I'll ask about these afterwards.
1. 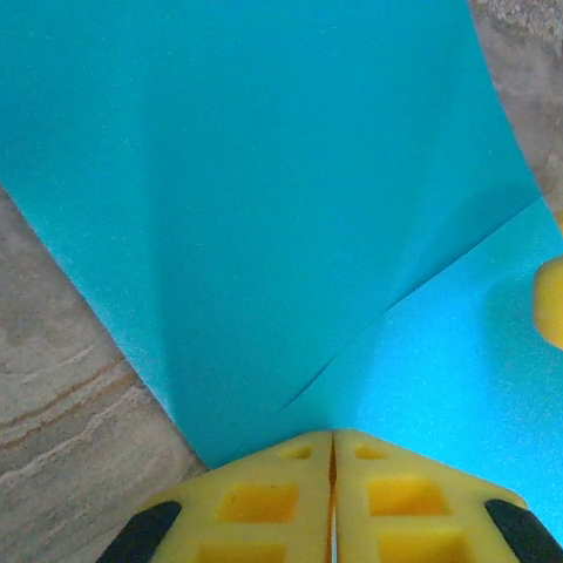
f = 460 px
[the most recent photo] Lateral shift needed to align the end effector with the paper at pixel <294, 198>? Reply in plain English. The side offset from the fingertips to the paper at pixel <294, 198> works out to 0.007 metres left.
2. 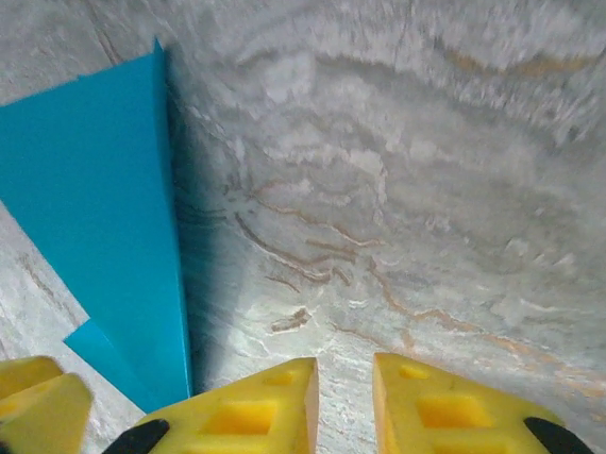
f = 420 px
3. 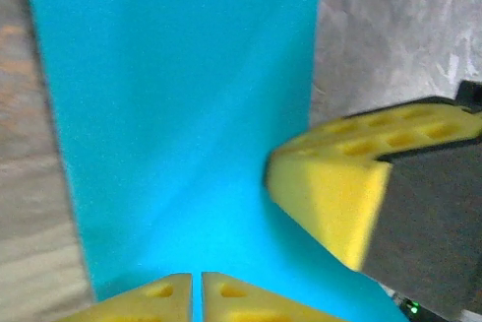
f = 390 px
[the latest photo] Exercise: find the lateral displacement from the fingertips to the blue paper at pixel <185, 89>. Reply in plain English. The arm's lateral step to align the jaws with the blue paper at pixel <185, 89> is 0.003 metres left.
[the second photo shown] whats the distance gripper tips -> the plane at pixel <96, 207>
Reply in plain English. The straight-line distance between the gripper tips and the plane at pixel <96, 207> is 0.139 metres.
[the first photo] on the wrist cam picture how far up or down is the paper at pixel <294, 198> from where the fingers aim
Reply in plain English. In the gripper's frame, the paper at pixel <294, 198> sits relative to its pointing line, up or down, at 0.050 metres up.
